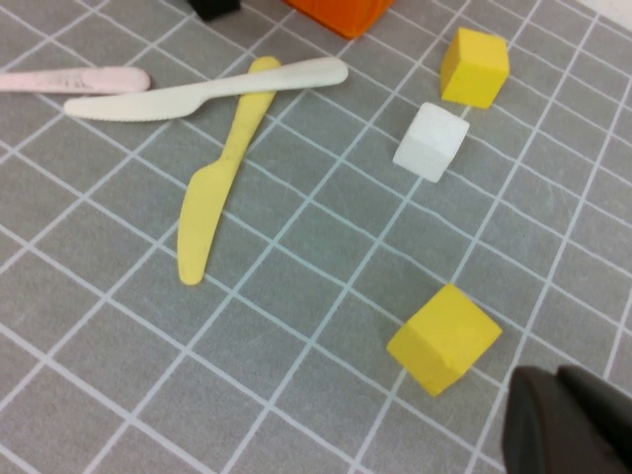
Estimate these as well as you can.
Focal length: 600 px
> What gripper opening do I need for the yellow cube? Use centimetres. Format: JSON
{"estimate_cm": 4.8}
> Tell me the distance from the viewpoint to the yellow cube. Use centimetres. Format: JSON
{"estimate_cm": 28.1}
